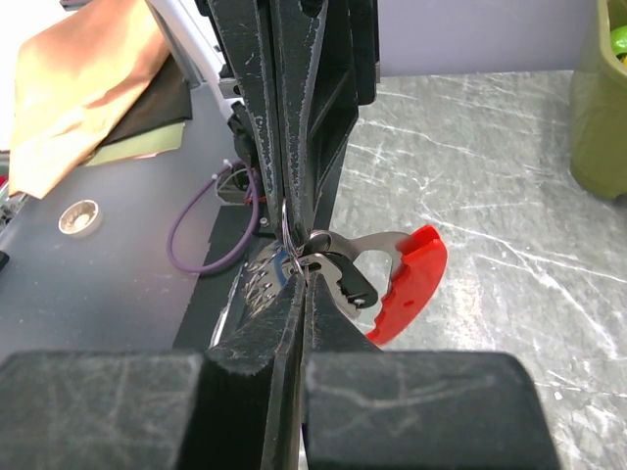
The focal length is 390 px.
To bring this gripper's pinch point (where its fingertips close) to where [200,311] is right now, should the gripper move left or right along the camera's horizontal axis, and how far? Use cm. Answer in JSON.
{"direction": "left", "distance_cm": 14.3}

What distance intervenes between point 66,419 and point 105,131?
797 mm

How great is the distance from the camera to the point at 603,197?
46.9 cm

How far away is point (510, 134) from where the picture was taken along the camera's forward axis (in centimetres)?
55.6

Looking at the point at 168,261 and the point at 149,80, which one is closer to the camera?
the point at 168,261

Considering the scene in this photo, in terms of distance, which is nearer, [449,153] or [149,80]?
[449,153]

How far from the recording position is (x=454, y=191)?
51.7cm

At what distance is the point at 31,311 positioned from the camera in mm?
519

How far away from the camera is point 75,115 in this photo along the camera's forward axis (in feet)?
2.253

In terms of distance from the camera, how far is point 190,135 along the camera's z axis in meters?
0.680

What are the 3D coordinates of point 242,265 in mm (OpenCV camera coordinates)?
(-101, 42, 500)

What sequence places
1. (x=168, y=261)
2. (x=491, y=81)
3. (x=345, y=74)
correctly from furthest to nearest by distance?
(x=491, y=81), (x=168, y=261), (x=345, y=74)

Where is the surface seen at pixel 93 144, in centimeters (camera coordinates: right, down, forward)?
(-40.8, -16.0, 68.6)

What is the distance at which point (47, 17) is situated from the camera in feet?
3.374

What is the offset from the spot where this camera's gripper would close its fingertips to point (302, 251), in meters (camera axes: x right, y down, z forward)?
(-0.002, -0.012, -0.003)

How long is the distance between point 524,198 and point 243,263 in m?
0.372

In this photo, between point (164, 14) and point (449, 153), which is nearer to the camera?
point (164, 14)

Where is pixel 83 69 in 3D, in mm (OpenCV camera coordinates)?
(-466, -323, 750)

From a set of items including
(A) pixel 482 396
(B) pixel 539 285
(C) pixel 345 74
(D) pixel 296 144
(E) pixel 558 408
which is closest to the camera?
(A) pixel 482 396

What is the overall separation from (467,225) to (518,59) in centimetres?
36.5

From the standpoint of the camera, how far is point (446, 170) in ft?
1.767

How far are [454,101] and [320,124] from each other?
1.737ft

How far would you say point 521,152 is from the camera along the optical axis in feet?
1.755

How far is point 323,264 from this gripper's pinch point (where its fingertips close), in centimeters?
1.0

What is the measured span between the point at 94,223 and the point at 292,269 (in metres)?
0.552

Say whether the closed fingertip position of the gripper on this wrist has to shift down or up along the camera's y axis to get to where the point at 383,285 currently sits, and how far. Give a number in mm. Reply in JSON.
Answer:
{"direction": "down", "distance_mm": 43}

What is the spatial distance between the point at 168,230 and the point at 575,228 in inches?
21.12
